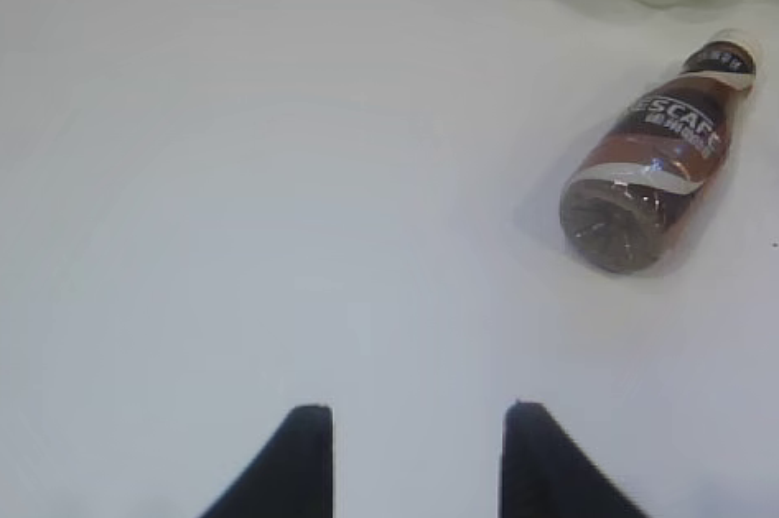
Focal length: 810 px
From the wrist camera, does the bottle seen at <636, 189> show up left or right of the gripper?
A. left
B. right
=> B
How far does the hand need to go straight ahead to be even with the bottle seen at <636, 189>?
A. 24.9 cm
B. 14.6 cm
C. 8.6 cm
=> A
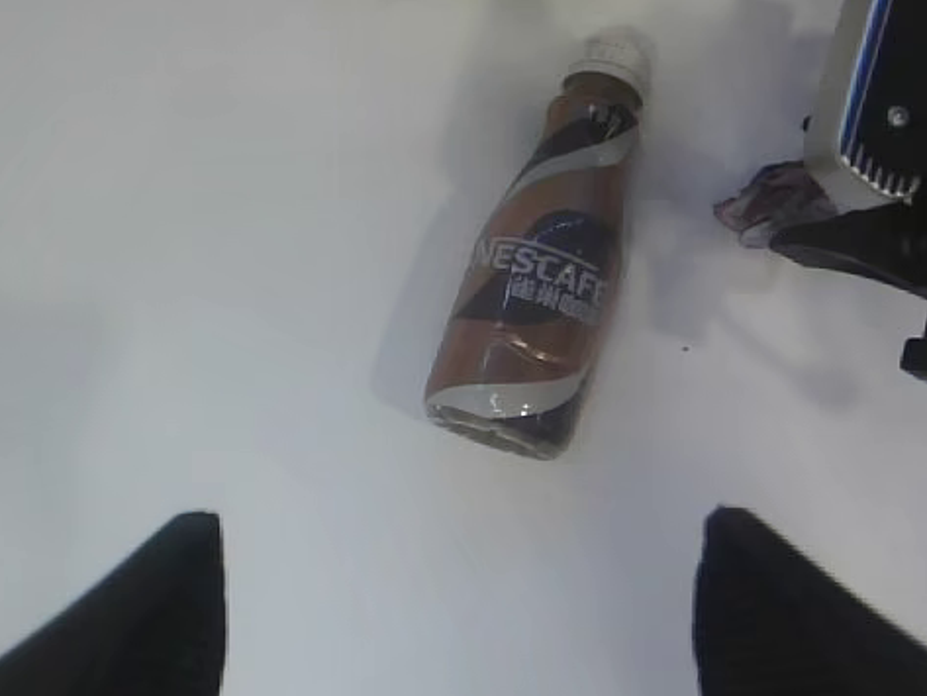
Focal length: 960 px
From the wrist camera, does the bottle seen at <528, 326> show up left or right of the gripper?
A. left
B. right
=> B
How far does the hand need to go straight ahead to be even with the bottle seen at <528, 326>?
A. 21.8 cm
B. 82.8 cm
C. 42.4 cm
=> A
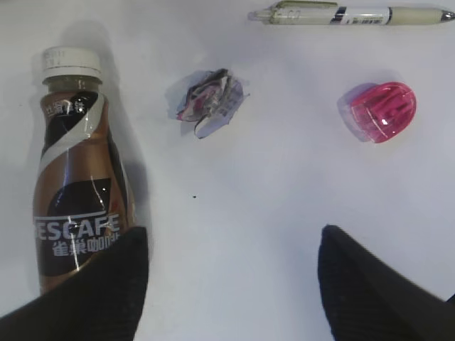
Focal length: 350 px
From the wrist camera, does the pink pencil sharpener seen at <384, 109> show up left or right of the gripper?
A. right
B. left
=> A
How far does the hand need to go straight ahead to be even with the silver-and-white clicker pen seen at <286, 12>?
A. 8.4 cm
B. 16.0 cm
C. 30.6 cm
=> B
